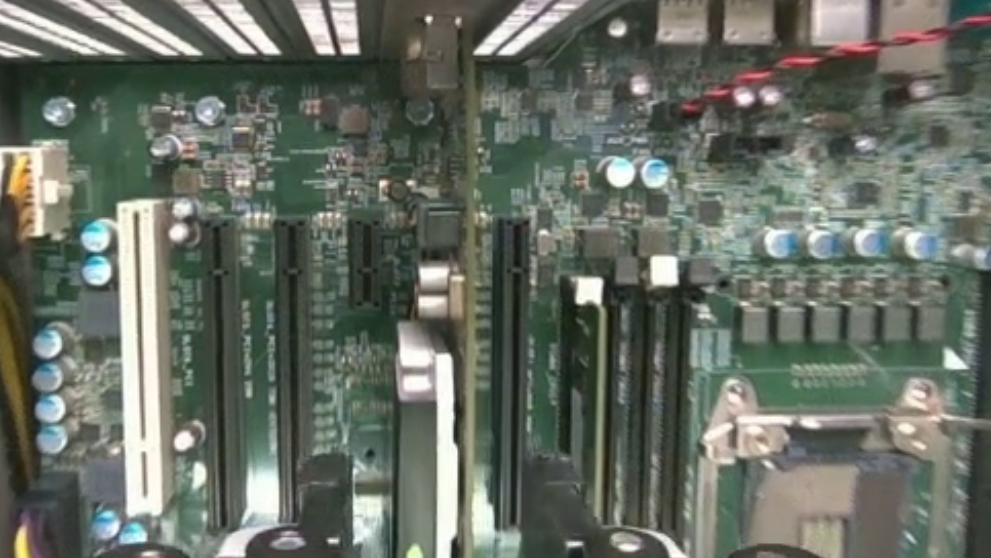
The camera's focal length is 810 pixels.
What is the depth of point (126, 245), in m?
0.215
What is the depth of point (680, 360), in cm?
23.2
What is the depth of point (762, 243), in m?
0.230
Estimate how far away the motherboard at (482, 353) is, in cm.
23.4
